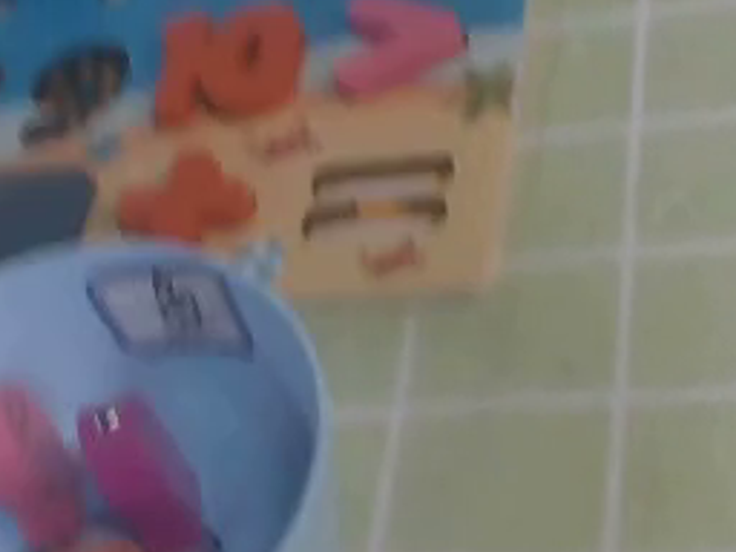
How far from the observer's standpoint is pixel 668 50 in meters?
0.418

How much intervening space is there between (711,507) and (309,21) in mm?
189

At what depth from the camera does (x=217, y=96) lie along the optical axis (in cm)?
44.2

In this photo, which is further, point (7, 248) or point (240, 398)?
point (7, 248)

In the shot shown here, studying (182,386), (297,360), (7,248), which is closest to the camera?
(297,360)

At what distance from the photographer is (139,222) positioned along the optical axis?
0.423m

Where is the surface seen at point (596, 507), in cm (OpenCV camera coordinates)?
(4.5, 4.5, 34.1)

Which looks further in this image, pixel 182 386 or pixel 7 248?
pixel 7 248

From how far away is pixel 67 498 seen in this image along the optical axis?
1.190 ft

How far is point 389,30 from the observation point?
0.440m

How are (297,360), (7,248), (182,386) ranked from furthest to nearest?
(7,248)
(182,386)
(297,360)

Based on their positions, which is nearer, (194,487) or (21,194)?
(194,487)

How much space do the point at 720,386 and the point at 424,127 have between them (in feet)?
0.351

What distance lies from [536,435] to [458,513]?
0.023 m

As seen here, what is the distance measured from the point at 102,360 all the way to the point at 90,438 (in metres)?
0.047

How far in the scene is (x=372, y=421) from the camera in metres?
0.373

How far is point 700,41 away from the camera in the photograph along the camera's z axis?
416 millimetres

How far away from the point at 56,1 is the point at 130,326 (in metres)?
0.161

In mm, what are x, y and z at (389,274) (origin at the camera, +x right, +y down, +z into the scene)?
(5, 0, 393)

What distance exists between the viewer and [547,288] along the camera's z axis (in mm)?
381

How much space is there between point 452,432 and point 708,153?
8.9 cm

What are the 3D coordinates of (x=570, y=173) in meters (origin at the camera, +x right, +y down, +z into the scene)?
(0.047, -0.024, 0.402)

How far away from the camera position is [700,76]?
0.409 meters
